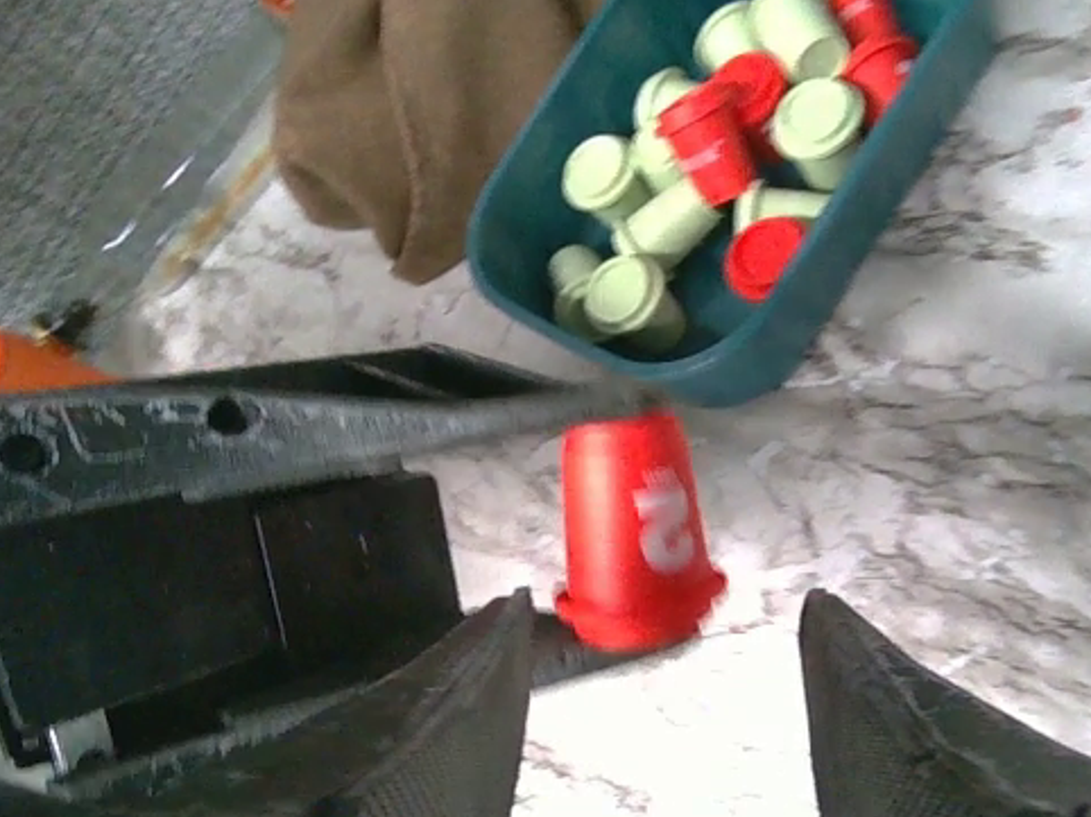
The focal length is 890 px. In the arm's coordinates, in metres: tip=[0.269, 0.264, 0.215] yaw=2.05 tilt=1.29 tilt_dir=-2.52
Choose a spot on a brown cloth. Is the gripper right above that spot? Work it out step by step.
Brown cloth: pixel (415, 64)
Where the gripper would land: (907, 751)
Offset right in the picture ≈ -0.178 m
Offset up in the picture ≈ 0.311 m
Picture right, in the arm's axes = (cos(yaw), sin(yaw)) = (cos(2.05), sin(2.05)) = (-0.461, 0.887)
Picture up, in the arm's axes = (-sin(yaw), cos(yaw)) = (-0.887, -0.461)
Move = offset right * picture right + offset up * picture up = -0.178 * (-0.461, 0.887) + 0.311 * (-0.887, -0.461) = (-0.194, -0.301) m
New position = tip + move = (0.269, 0.264) + (-0.194, -0.301) = (0.075, -0.037) m
Length of the move = sqrt((-0.194)^2 + (-0.301)^2) = 0.358 m
Lined up (within 0.02 m)? 0.358 >= 0.02, so no
